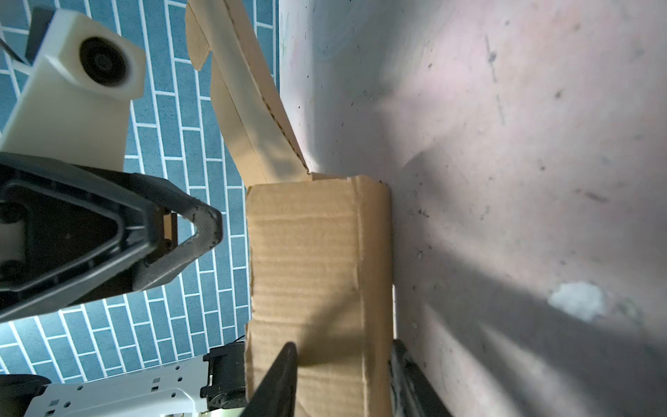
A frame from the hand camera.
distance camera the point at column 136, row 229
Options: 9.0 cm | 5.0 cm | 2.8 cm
9.0 cm
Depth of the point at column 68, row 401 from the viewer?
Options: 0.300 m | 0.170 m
0.300 m
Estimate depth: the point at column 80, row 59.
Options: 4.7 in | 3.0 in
4.7 in
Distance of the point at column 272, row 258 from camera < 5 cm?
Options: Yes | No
No
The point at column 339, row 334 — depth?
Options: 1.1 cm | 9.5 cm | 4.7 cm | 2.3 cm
9.5 cm
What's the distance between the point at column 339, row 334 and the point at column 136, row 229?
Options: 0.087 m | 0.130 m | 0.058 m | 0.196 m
0.087 m
